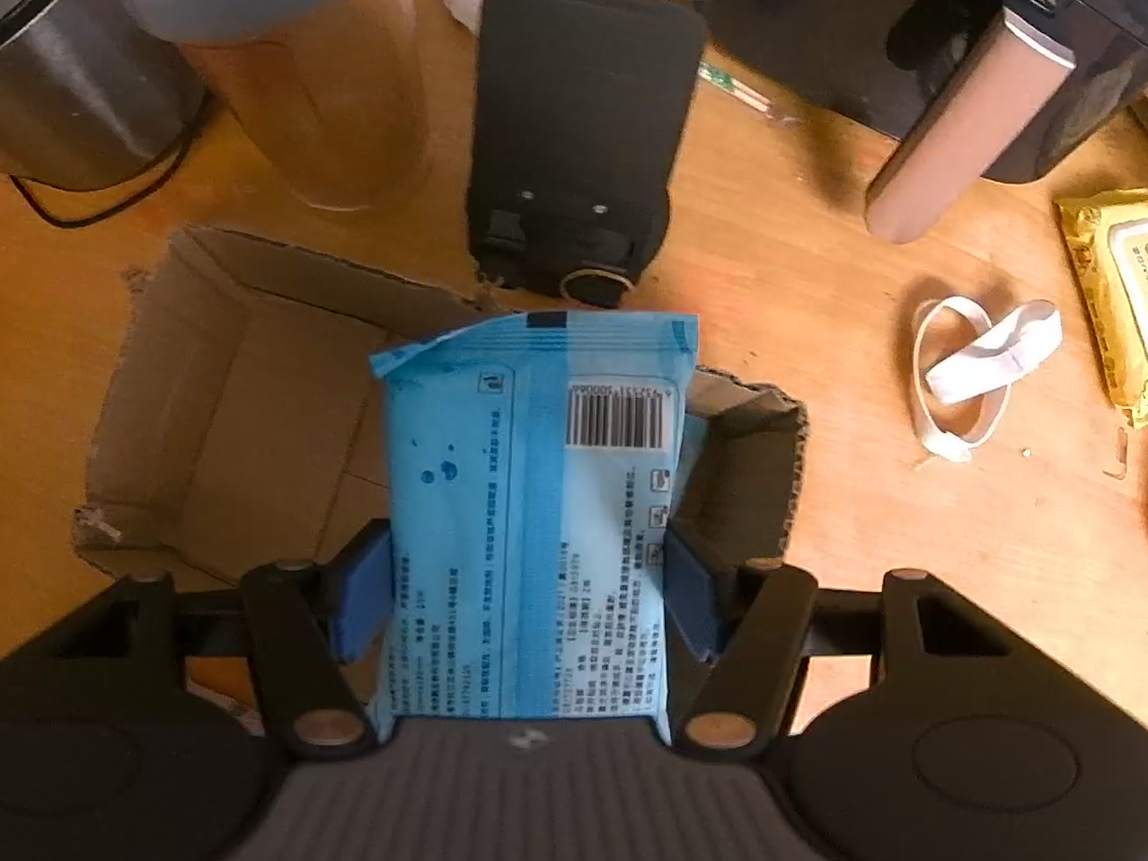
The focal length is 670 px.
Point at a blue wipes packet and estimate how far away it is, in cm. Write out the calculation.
Location: (534, 434)
Opposite edges: (391, 523), (664, 524)
Span in pixels = √((664 − 391)² + (524 − 523)²) = 273 px
Real span ≈ 5.3 cm
Distance from the camera = focal length × real span ÷ span in pixels = 670 × 5.3 ÷ 273 = 13.0 cm
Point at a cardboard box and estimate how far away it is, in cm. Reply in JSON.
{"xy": [239, 455], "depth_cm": 24.7}
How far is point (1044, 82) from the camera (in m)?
0.15
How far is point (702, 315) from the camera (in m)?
0.28
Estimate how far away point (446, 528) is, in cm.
12.7
